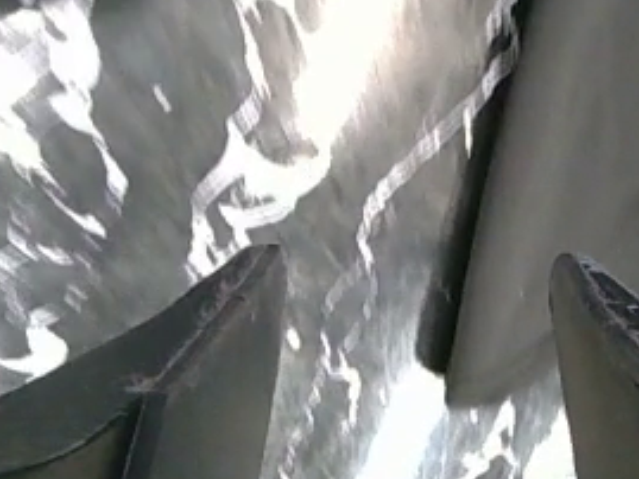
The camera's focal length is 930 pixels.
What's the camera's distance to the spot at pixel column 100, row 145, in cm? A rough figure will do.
Relative to the camera, the spot at pixel column 100, row 145 sits at a depth of 20 centimeters.
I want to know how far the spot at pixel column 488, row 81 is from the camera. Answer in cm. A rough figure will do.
The spot at pixel column 488, row 81 is at a depth of 23 centimeters.
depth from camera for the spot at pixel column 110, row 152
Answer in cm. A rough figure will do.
From the lens, the spot at pixel column 110, row 152 is about 20 centimeters away.
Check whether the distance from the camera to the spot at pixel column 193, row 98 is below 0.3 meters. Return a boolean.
True
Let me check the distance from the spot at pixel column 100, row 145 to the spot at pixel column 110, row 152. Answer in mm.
Measured in 3D, the distance from the spot at pixel column 100, row 145 to the spot at pixel column 110, row 152 is 3 millimeters.
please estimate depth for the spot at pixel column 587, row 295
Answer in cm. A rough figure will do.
From where the picture was taken, the spot at pixel column 587, row 295 is about 12 centimeters away.
